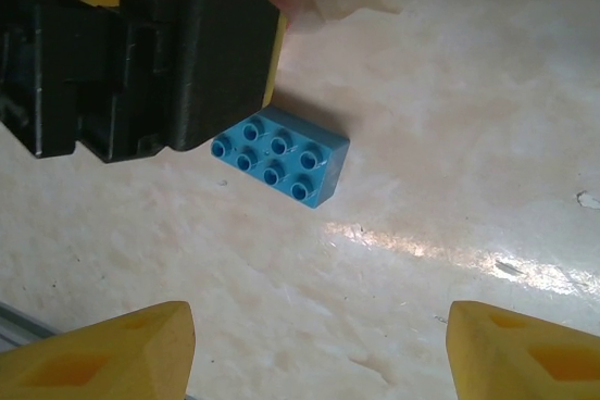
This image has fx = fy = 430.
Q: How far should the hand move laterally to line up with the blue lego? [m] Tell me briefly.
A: From here, 0.018 metres left.
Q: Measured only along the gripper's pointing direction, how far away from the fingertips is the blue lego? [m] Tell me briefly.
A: The blue lego: 0.112 metres.
